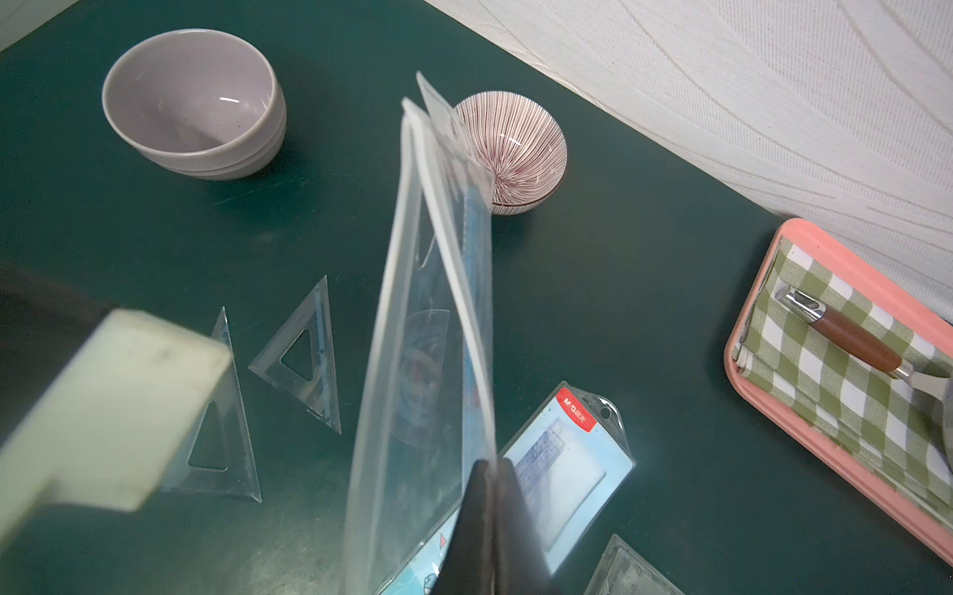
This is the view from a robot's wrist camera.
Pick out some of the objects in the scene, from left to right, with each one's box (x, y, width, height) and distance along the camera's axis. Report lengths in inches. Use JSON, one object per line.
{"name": "white ceramic bowl", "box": [102, 29, 184, 150], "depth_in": 11.5}
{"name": "blue stationery package", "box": [382, 381, 253, 214], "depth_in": 10.8}
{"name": "striped bowl", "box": [456, 91, 111, 124], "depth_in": 13.4}

